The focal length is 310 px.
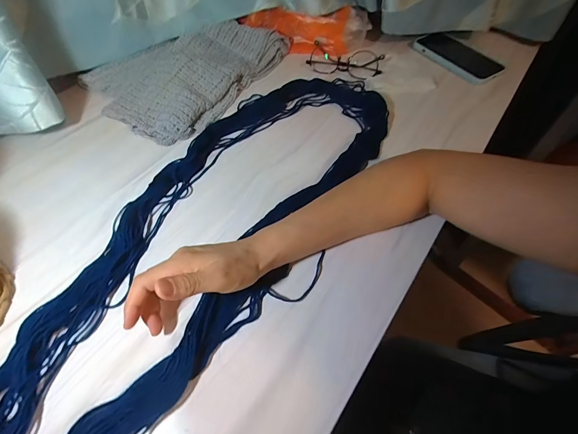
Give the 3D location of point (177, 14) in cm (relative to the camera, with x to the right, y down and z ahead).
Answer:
(-20.0, -36.4, 55.6)

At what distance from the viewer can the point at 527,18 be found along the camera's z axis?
62.7cm

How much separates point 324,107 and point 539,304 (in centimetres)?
41.8

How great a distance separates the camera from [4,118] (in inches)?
15.91

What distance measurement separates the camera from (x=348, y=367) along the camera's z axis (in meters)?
0.30

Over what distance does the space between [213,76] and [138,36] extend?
0.628ft

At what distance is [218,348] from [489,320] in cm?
109.5

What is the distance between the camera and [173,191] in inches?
15.65

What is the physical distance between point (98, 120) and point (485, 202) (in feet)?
1.73

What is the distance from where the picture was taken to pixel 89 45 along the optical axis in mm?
514

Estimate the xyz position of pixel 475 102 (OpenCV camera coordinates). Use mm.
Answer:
(319, -196, 530)

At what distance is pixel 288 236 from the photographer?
309 mm

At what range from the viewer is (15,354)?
0.921 ft

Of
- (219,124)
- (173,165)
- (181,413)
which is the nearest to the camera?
(181,413)

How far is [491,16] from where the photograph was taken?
0.59 metres

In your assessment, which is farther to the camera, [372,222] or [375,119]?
[375,119]

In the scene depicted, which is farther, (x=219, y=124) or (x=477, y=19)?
(x=477, y=19)

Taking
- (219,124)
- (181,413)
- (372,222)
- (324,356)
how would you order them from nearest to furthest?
(181,413) → (324,356) → (372,222) → (219,124)

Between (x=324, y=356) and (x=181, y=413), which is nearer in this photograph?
(x=181, y=413)

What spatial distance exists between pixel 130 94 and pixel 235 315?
397 mm

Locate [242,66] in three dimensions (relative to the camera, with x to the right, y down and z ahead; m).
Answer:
(-0.079, -0.253, 0.522)

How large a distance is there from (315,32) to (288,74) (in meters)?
0.09

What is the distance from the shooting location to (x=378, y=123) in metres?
0.47
